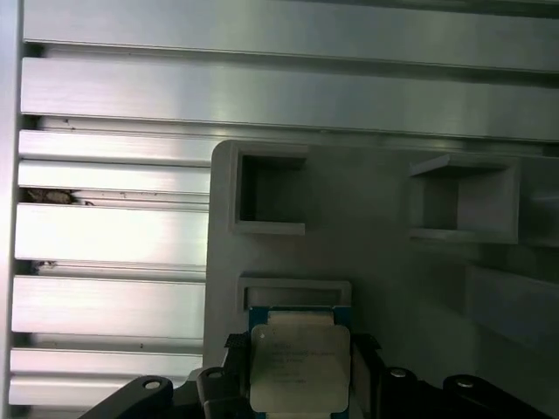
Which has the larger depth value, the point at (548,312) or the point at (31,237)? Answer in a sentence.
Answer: Looking at the point at (548,312) and the point at (31,237), the one further back is the point at (31,237).
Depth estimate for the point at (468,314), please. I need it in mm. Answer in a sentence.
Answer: The camera sees the point at (468,314) at a depth of 186 mm.
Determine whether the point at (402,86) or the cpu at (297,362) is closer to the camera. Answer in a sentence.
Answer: Of the point at (402,86) and the cpu at (297,362), the lower depth value goes to the cpu at (297,362).
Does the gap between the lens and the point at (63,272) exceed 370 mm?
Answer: No
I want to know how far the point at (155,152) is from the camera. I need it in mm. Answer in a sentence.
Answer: From the lens, the point at (155,152) is about 188 mm away.
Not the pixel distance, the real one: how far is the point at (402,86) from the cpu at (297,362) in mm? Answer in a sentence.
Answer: The real-world distance between the point at (402,86) and the cpu at (297,362) is approximately 155 mm.
